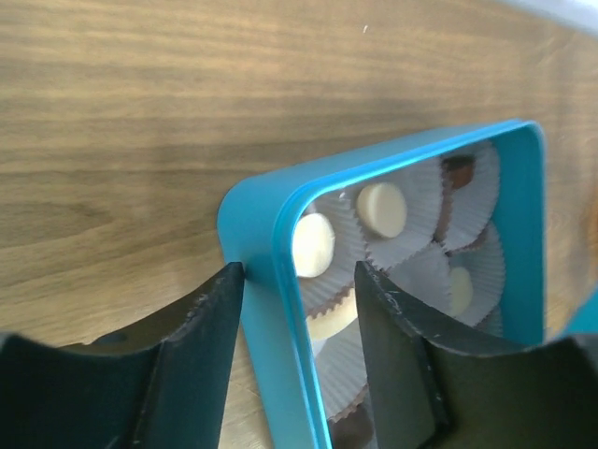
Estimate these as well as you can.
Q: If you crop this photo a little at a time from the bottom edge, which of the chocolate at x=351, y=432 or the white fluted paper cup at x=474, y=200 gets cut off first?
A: The chocolate.
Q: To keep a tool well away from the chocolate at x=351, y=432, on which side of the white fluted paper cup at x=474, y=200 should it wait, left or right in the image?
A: Right.
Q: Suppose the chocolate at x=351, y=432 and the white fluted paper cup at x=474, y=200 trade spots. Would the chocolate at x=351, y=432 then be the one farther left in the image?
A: No.
